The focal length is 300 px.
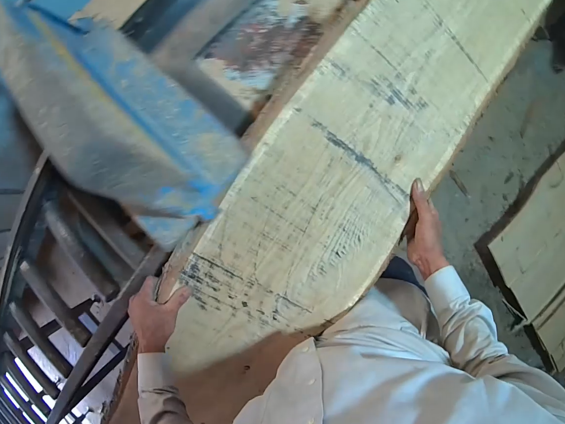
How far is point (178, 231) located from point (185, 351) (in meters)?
0.300

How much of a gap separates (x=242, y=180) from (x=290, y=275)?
0.613 feet

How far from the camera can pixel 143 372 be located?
437 mm

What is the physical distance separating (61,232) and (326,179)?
0.632 metres

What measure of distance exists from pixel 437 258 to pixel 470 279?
1220mm

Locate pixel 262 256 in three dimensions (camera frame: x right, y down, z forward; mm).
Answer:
(-33, 72, 489)

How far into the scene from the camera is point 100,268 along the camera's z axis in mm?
606

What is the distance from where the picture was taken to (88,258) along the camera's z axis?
59.3 centimetres

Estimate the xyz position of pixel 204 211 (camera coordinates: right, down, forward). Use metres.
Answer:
(-0.096, -0.001, 0.369)

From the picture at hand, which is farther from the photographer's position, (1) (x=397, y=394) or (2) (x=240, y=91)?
(2) (x=240, y=91)

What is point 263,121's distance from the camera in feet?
1.352

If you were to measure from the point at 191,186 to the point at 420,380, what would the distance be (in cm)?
32.9

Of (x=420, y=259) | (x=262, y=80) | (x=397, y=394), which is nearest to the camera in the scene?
(x=397, y=394)

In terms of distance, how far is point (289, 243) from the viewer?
488 mm

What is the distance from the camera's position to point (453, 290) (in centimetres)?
42.5

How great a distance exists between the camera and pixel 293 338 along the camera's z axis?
0.559 metres

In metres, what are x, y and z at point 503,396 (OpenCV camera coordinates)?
(0.183, 0.154, 0.168)

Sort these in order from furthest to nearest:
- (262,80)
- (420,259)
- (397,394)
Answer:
(262,80)
(420,259)
(397,394)

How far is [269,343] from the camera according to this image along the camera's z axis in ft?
1.832

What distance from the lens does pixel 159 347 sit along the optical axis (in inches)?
18.08

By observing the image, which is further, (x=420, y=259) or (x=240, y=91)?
(x=240, y=91)

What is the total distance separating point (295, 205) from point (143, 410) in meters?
0.431
